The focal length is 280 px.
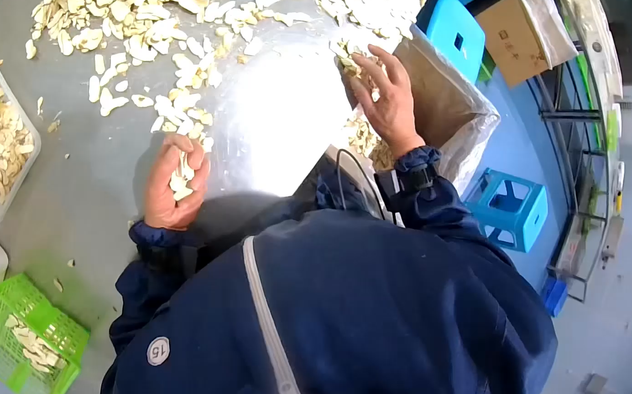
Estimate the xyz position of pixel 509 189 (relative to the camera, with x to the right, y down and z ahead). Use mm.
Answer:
(1295, -6, 1547)

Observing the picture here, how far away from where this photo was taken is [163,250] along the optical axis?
326mm

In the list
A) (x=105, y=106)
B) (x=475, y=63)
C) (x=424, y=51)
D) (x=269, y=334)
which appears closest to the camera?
(x=269, y=334)

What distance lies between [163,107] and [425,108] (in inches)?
29.64

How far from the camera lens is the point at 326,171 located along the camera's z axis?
1.785 ft

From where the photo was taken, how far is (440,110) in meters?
0.77

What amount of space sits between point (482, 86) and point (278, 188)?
1723 millimetres

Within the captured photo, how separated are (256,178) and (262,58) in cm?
17.9

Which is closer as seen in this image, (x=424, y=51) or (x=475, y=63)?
(x=424, y=51)

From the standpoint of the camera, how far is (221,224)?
1.291ft

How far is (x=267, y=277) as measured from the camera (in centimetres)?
22.2

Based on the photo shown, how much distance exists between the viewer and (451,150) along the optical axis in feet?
2.10

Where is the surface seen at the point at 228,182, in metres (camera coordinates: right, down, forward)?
(-0.126, -0.020, 0.394)

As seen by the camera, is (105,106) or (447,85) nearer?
(105,106)

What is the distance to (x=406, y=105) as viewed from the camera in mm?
409

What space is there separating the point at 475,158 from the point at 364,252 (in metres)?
0.55

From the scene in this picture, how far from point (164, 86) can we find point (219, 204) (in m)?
0.19

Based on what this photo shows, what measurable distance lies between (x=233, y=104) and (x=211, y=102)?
0.03m

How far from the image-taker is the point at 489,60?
1.35m

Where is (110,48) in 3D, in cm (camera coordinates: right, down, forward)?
(-30.0, -21.6, 28.8)

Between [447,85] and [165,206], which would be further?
[447,85]

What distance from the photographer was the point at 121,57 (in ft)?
0.97

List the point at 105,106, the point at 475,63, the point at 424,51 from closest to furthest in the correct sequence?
the point at 105,106, the point at 424,51, the point at 475,63
